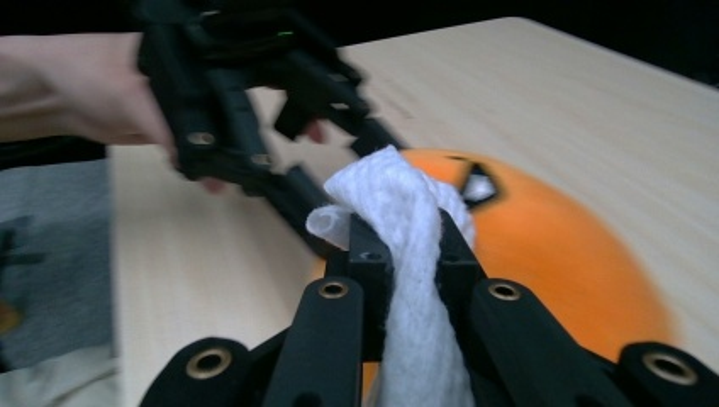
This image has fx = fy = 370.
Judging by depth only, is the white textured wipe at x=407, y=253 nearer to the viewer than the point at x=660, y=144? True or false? true
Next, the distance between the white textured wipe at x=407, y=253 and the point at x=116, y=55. Roughly 0.173m.
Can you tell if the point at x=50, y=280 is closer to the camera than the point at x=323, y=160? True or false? false
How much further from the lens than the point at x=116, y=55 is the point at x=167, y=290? Roughly 0.044m.
